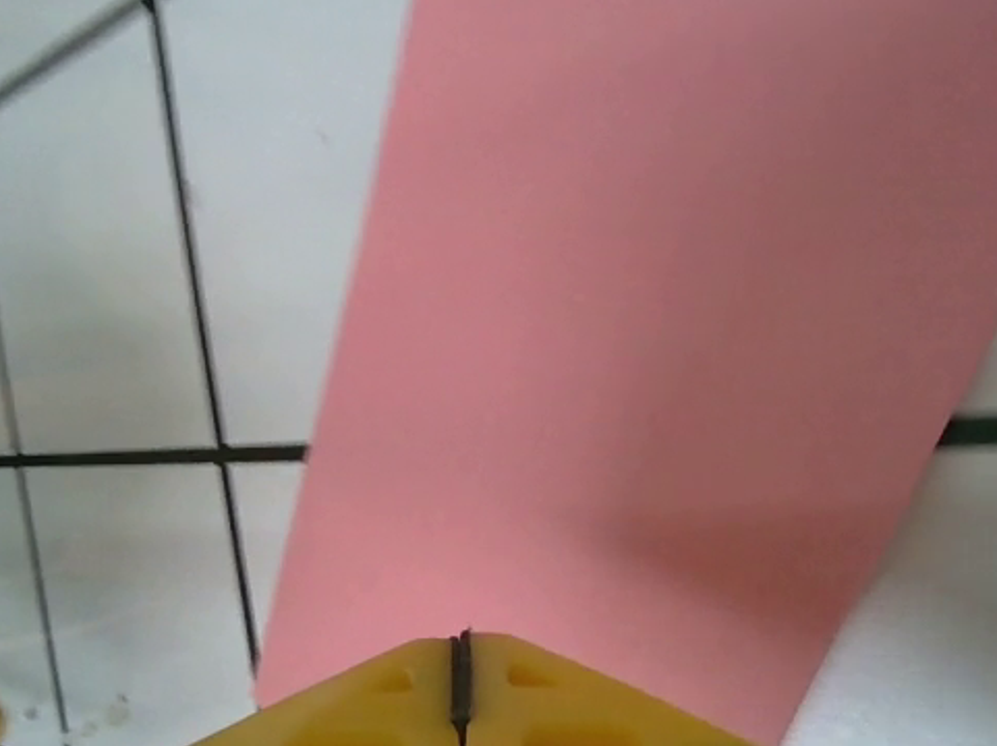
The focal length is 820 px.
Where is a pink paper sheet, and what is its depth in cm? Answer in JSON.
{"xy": [738, 139], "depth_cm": 10.4}
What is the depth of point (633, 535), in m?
0.121
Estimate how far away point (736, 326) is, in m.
0.107
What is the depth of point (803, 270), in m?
0.101
